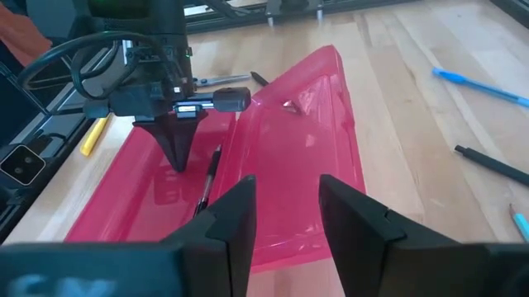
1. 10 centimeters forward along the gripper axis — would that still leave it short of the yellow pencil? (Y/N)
Y.
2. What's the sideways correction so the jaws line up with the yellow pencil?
Left by 27.4 centimeters.
